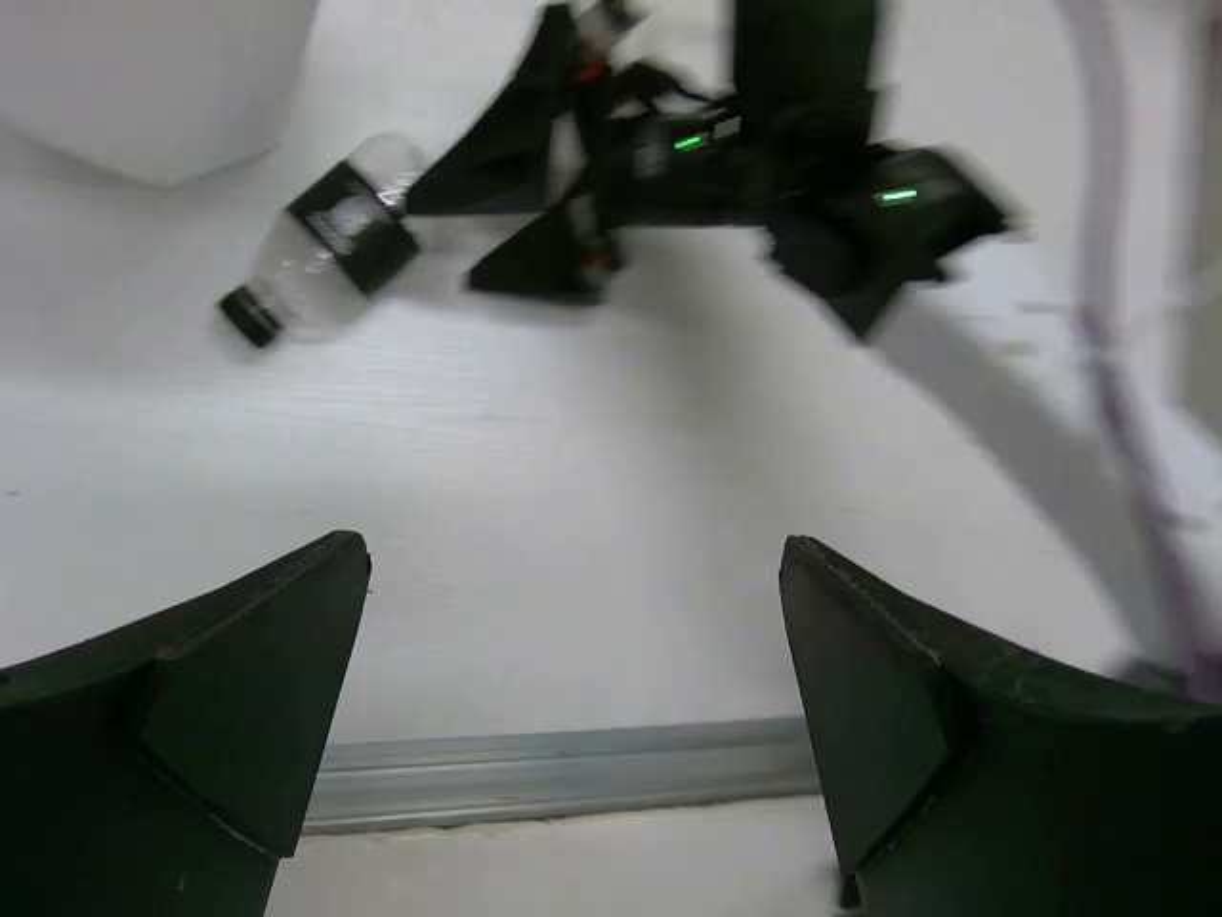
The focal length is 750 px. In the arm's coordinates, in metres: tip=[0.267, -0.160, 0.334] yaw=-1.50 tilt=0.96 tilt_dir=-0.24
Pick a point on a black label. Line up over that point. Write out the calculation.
Black label: pixel (340, 211)
Going straight down, the gripper lands at: (371, 495)
Gap right in the picture: about -0.022 m
Gap up in the picture: about 0.155 m
Picture right, in the arm's axes = (cos(yaw), sin(yaw)) = (cos(-1.50), sin(-1.50)) = (0.071, -0.997)
Picture up, in the arm's axes = (-sin(yaw), cos(yaw)) = (0.997, 0.071)
Move = gap right * picture right + gap up * picture up = -0.022 * (0.071, -0.997) + 0.155 * (0.997, 0.071) = (0.153, 0.033) m
New position = tip + move = (0.267, -0.160) + (0.153, 0.033) = (0.420, -0.127) m
Length of the move = sqrt(0.153^2 + 0.033^2) = 0.157 m
Lined up before moving (within 0.02 m)? 0.157 >= 0.02, so no
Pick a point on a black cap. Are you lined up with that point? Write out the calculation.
Black cap: pixel (243, 310)
Going straight down, the gripper lands at: (371, 495)
Gap right in the picture: about -0.071 m
Gap up in the picture: about 0.103 m
Picture right, in the arm's axes = (cos(yaw), sin(yaw)) = (cos(-1.50), sin(-1.50)) = (0.071, -0.997)
Picture up, in the arm's axes = (-sin(yaw), cos(yaw)) = (0.997, 0.071)
Move = gap right * picture right + gap up * picture up = -0.071 * (0.071, -0.997) + 0.103 * (0.997, 0.071) = (0.098, 0.078) m
New position = tip + move = (0.267, -0.160) + (0.098, 0.078) = (0.365, -0.082) m
Length of the move = sqrt(0.098^2 + 0.078^2) = 0.125 m
Lined up (within 0.02 m)? 0.125 >= 0.02, so no
